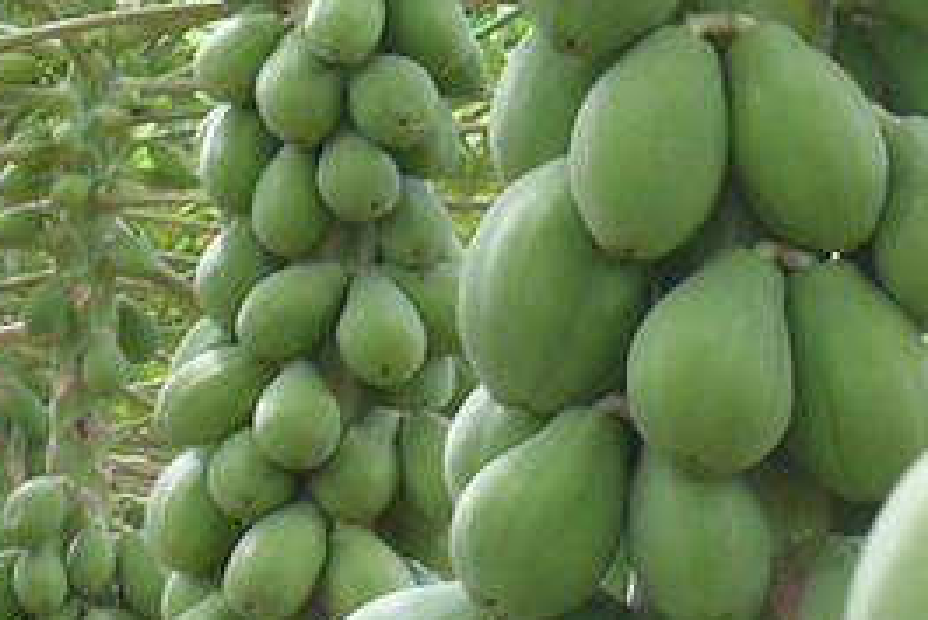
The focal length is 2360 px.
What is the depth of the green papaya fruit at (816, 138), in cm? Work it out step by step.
Opposite edges: (792, 29), (793, 246)
Actual size: about 15.4 cm
Apparent size = sqrt((793 - 792)^2 + (246 - 29)^2) = 217 px
Depth = focal length * actual size / apparent size = 2360 * 15.4 / 217 = 167.5 cm
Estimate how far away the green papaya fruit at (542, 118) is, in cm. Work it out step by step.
Opposite edges: (557, 48), (506, 184)
Actual size: about 10.7 cm
Apparent size = sqrt((557 - 506)^2 + (184 - 48)^2) = 145 px
Depth = focal length * actual size / apparent size = 2360 * 10.7 / 145 = 174.2 cm
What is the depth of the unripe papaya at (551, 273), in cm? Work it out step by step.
Opposite edges: (551, 160), (551, 414)
Actual size: about 18.0 cm
Apparent size = 414 - 160 = 254 px
Depth = focal length * actual size / apparent size = 2360 * 18.0 / 254 = 167.2 cm
